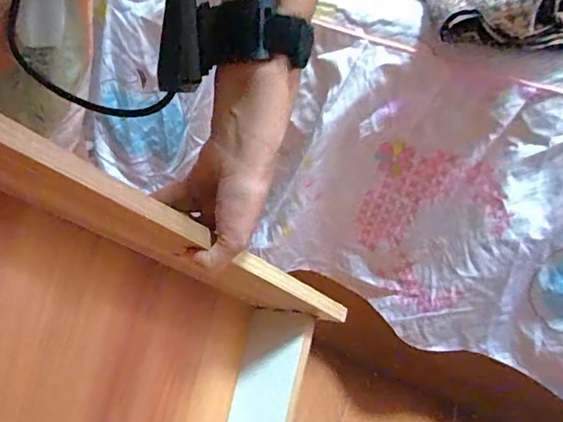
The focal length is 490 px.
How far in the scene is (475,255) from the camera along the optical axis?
54.5 cm

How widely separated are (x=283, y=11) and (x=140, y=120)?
31.7 centimetres

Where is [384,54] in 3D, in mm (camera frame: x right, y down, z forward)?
(83, -133, 498)

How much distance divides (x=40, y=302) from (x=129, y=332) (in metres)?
0.10

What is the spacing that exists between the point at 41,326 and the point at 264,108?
0.23 meters

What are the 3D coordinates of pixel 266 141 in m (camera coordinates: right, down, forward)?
(-0.014, -0.045, 0.349)

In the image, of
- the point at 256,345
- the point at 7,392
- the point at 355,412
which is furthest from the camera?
the point at 355,412

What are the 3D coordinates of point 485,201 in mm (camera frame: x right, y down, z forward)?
(185, -3, 532)

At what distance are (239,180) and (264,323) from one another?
0.24 m

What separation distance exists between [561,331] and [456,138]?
9.76 inches

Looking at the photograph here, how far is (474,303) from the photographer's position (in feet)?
1.88

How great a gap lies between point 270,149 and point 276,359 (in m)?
0.25

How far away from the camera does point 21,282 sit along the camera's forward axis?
1.103 ft

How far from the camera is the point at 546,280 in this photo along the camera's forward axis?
0.57 m

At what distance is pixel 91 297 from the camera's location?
39.1 centimetres

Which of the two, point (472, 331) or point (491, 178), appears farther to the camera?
point (472, 331)

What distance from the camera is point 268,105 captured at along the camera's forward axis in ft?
1.13

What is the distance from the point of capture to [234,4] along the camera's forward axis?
0.34 m

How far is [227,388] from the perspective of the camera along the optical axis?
1.660 feet

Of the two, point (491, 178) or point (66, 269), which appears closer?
point (66, 269)

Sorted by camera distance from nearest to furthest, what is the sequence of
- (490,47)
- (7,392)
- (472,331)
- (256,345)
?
(7,392) → (490,47) → (256,345) → (472,331)

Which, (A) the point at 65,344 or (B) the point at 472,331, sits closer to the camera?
(A) the point at 65,344

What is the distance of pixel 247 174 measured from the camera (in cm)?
35.1
